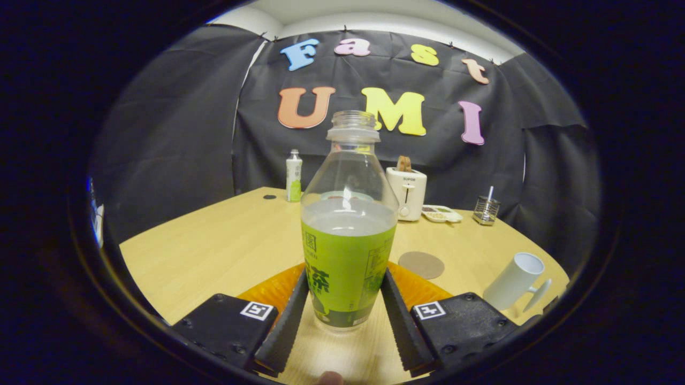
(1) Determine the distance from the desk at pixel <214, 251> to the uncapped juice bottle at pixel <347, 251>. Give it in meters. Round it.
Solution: 0.30 m
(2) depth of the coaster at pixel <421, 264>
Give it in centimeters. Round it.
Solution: 28 cm
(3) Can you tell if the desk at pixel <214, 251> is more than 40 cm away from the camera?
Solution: No
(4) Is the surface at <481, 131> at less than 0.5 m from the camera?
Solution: No
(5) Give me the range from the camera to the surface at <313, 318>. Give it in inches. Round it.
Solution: 6 in
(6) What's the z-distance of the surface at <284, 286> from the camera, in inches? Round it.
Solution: 4 in
